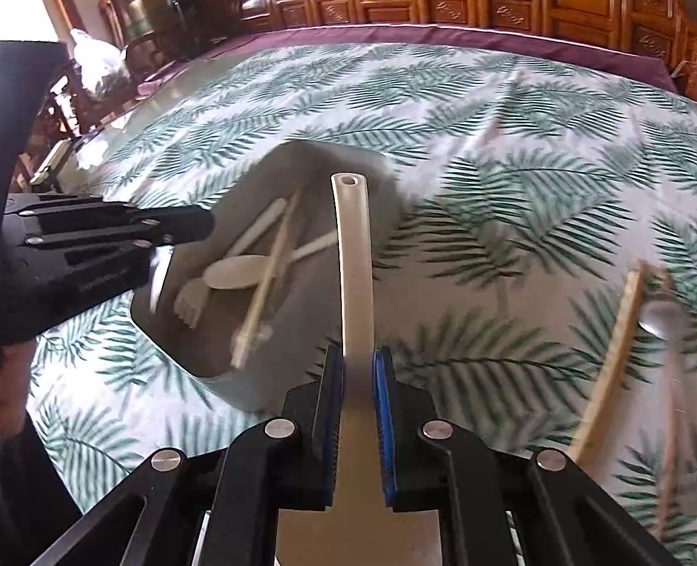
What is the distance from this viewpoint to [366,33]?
3.386ft

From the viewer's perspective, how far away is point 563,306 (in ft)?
0.72

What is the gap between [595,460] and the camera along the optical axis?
0.16m

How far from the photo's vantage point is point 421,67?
49.7 centimetres

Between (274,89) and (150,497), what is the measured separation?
2.026 feet

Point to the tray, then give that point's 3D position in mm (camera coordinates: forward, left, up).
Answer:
(265, 390), at (207, 49, -64)

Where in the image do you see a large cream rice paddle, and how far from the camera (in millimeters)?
(354, 247), 129 millimeters

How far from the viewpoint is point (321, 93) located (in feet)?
1.62

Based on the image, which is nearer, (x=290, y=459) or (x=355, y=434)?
(x=290, y=459)

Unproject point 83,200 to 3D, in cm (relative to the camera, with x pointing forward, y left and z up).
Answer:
(16.7, 15.3, 4.5)

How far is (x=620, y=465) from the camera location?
5.85 inches

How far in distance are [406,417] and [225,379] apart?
0.12 m

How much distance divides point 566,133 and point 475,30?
0.85m

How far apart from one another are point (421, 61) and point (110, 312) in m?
0.57

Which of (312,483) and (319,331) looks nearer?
(312,483)

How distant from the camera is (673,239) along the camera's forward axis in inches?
8.83

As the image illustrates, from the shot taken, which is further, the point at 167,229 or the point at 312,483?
the point at 167,229

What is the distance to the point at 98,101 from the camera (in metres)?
1.33

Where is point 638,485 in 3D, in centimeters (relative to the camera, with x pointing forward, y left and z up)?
(13.7, -16.4, -12.0)
